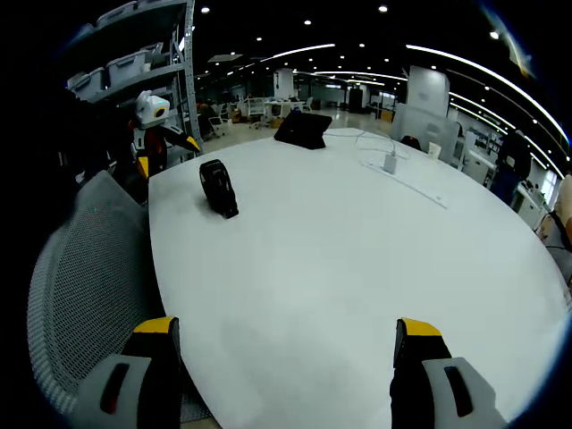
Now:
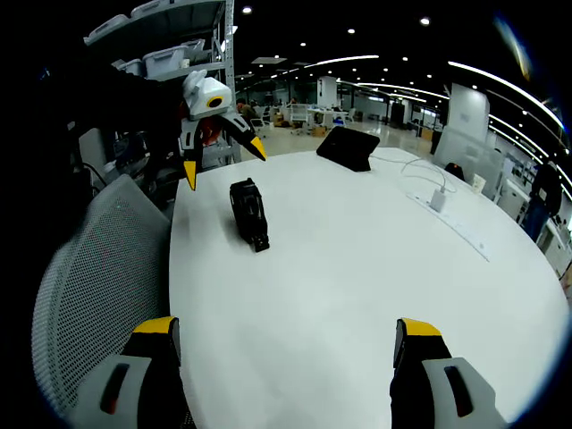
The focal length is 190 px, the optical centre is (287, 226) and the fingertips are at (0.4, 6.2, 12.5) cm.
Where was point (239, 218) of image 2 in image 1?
[209, 193]
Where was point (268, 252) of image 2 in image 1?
[238, 218]
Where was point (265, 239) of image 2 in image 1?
[234, 207]
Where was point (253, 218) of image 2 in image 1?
[222, 190]
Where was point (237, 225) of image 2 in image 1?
[208, 200]
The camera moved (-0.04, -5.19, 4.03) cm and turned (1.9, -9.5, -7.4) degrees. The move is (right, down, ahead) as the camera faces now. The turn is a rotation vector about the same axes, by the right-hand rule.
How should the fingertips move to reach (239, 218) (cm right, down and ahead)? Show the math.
Match in image 1: (209, 193)
Lens distortion: too large to triangulate
Depth by eye ~ 30.2 cm
Right of the camera ~ -7.9 cm
Down from the camera ~ -1.4 cm
Offset = (right, down, depth) - fingertips = (-7.9, -1.4, 30.2) - (0.4, 6.2, 12.5) = (-8.3, -7.6, 17.7) cm
Is that point where the fingertips would close? no
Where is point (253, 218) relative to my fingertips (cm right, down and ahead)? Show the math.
Match in image 1: (222, 190)
Lens distortion: too large to triangulate
Depth by eye ~ 28.8 cm
Right of the camera ~ -5.3 cm
Down from the camera ~ -1.3 cm
Offset = (right, down, depth) - fingertips = (-5.3, -1.3, 28.8) - (0.4, 6.2, 12.5) = (-5.7, -7.5, 16.3) cm
Is that point where the fingertips would close? no
